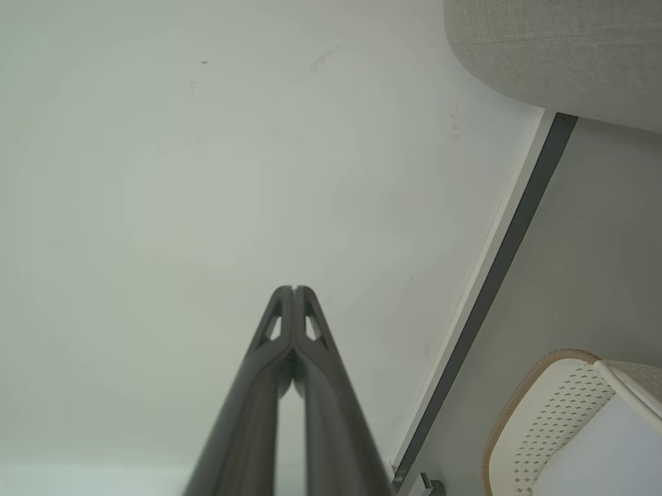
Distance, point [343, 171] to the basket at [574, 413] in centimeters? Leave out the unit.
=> 48.9
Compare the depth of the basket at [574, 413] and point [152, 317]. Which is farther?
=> point [152, 317]
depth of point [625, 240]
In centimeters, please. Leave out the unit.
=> 50.4
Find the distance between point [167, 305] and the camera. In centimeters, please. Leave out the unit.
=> 64.0
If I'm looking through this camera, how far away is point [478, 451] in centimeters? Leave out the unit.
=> 73.7
